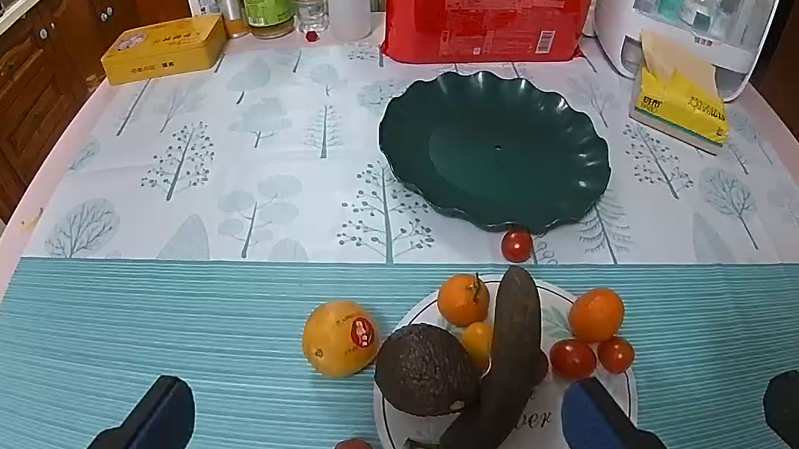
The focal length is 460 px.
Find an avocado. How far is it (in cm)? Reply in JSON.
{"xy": [427, 373], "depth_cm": 27.1}
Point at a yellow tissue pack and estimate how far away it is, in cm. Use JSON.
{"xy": [676, 96], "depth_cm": 45.8}
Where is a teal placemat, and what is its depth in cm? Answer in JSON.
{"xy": [82, 335], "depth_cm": 34.8}
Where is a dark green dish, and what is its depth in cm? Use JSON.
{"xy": [497, 153], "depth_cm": 45.8}
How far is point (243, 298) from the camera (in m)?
0.370
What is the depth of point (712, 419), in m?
0.285
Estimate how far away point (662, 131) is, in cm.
49.7
